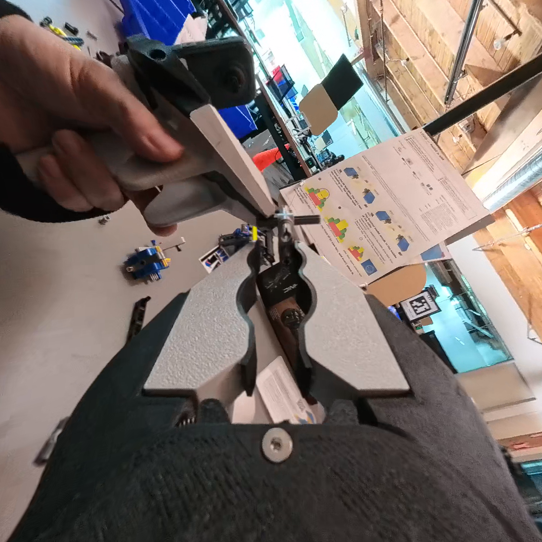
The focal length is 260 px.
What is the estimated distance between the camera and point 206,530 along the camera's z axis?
4.1 cm

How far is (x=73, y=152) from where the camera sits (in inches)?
5.43

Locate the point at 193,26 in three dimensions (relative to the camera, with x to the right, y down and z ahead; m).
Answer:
(-0.169, -0.538, 0.556)

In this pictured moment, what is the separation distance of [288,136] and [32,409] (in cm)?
215.2

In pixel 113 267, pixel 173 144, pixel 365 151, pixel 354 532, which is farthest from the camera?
pixel 365 151

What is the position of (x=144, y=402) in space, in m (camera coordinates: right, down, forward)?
(-0.029, 0.031, 0.062)

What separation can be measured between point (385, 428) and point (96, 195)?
178 mm

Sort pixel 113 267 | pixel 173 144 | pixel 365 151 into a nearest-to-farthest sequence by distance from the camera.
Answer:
1. pixel 173 144
2. pixel 113 267
3. pixel 365 151

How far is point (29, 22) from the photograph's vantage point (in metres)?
0.131

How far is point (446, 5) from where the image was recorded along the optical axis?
146.01 inches

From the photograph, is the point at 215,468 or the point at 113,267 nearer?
the point at 215,468

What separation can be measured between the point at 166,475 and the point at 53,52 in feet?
0.605

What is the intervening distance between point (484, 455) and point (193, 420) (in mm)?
63

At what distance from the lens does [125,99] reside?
124 mm

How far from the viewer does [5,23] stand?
0.408 feet

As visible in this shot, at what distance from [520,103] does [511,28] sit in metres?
1.254

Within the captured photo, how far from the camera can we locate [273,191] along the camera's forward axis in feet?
12.558

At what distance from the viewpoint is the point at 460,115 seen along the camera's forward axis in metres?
0.794

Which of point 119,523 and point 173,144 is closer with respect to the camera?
point 119,523

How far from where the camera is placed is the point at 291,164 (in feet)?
6.641

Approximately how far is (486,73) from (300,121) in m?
3.343

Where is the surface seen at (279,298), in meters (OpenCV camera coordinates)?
(0.018, 0.049, 0.478)

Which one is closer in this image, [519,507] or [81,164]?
[519,507]
